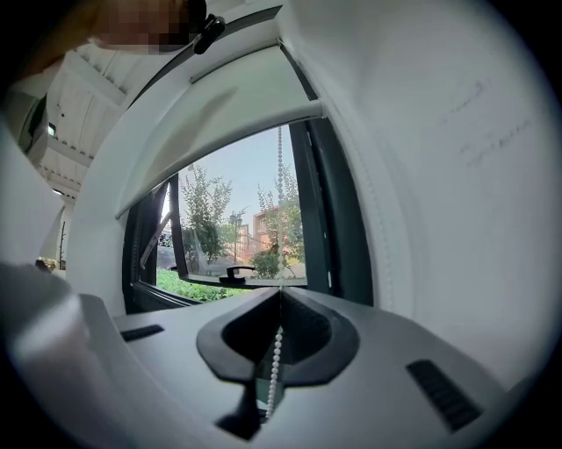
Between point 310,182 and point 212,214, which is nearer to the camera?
point 310,182

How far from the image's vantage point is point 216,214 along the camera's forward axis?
20.36 inches

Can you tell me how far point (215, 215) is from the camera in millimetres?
519

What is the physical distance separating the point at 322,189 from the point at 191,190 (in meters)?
0.62

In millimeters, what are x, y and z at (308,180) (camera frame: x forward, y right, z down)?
(218, 47, -72)

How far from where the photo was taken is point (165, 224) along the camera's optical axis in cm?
53.6

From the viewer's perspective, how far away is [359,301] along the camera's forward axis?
12.5 centimetres

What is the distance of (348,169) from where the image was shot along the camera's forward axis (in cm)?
16.5

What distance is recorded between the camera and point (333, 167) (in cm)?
17.3

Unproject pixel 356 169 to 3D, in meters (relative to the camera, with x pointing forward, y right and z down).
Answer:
(0.141, 0.089, -0.063)

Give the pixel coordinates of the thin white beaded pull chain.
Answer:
[279,167]

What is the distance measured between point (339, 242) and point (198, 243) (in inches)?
24.05

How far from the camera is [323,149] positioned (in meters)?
0.18

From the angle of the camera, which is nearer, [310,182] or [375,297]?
[375,297]

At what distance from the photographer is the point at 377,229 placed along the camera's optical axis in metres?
0.11

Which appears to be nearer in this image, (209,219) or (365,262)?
(365,262)
